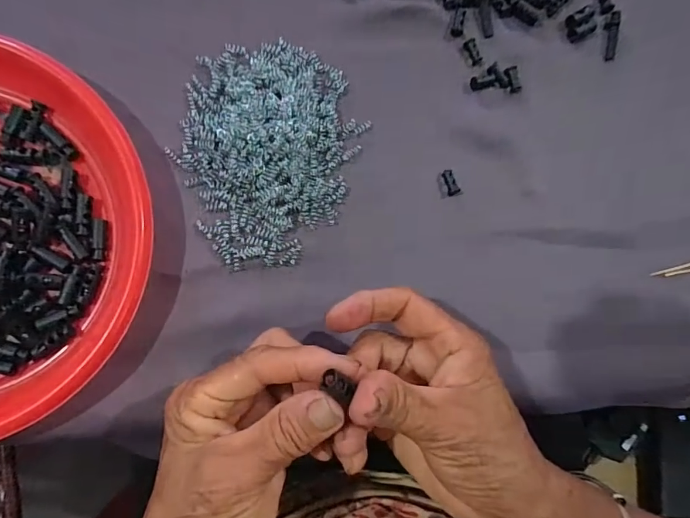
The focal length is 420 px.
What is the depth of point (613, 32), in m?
0.303
